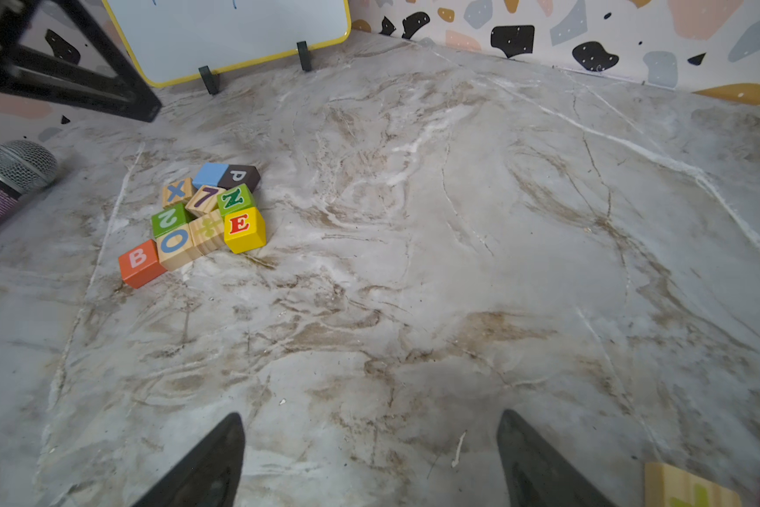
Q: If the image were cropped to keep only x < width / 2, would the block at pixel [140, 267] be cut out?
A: no
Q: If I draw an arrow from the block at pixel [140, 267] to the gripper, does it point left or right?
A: right
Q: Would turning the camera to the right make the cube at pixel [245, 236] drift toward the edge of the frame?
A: yes
